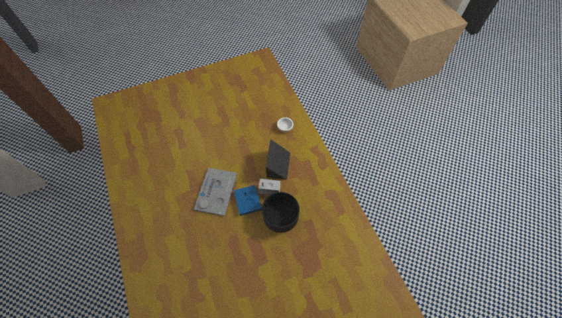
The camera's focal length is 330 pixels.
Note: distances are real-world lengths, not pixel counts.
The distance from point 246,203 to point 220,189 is 10.9 cm.
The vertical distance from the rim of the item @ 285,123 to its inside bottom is 1.6 cm.
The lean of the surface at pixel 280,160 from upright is 42 deg.
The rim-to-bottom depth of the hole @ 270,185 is 0.4 cm.
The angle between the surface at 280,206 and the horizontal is 0 deg.
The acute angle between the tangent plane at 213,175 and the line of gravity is 90 deg.
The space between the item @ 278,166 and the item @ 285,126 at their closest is 8.2 cm.
